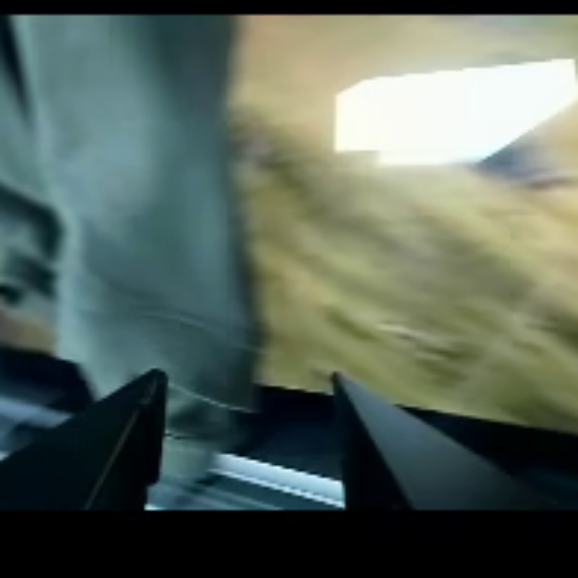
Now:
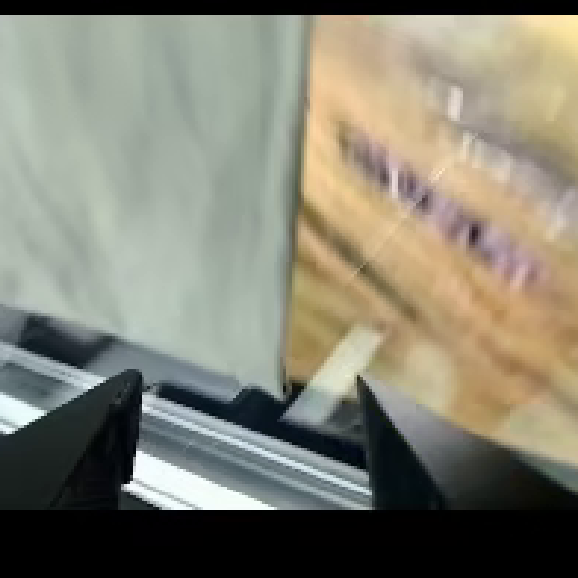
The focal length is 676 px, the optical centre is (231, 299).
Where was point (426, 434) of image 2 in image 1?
on the gripper
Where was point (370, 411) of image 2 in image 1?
on the gripper
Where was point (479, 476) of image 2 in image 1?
on the gripper
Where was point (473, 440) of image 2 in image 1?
on the gripper
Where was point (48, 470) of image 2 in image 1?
on the gripper
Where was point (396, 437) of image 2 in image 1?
on the gripper
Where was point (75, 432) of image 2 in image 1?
on the gripper
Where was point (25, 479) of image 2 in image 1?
on the gripper
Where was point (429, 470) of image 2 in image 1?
on the gripper
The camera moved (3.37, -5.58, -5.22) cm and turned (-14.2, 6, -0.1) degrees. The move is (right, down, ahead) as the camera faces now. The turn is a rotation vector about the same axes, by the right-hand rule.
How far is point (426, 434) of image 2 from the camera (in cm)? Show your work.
Same point in image 1: it moves with the camera, so can't triangulate
Depth by eye ≈ 12.6 cm
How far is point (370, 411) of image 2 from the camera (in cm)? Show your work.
Same point in image 1: it moves with the camera, so can't triangulate
Depth by eye ≈ 15.0 cm
